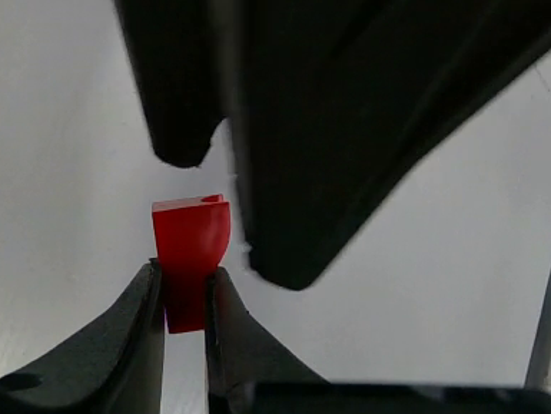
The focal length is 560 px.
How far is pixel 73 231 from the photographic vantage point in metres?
0.281

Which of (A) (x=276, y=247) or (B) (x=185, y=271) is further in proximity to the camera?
(B) (x=185, y=271)

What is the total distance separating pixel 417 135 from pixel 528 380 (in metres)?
0.330

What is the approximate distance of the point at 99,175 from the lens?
290 millimetres

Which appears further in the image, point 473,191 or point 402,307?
point 473,191

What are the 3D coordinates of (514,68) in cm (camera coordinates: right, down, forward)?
(3.2, -1.9, 8.0)

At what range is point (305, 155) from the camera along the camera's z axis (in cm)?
8.2

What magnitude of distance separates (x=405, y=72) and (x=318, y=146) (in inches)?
0.61

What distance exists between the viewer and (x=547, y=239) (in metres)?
0.384

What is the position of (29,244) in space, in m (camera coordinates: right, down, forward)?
(-0.125, 0.019, 0.272)

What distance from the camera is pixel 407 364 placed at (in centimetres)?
33.6

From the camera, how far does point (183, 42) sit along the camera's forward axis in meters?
0.129

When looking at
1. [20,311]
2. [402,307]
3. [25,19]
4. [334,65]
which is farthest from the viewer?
[402,307]

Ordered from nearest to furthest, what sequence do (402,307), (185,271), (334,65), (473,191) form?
(334,65), (185,271), (402,307), (473,191)

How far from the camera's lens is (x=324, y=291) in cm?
32.4

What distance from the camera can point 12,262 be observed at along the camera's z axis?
0.881 ft

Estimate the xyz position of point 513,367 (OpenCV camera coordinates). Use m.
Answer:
(0.145, 0.099, 0.361)

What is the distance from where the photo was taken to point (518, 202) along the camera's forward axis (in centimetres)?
38.1

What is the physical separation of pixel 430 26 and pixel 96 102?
0.832ft

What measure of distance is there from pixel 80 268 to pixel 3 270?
3.8cm

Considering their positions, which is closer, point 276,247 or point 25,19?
point 276,247

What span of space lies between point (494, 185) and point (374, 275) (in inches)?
4.15

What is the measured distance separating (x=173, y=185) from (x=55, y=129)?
70 millimetres
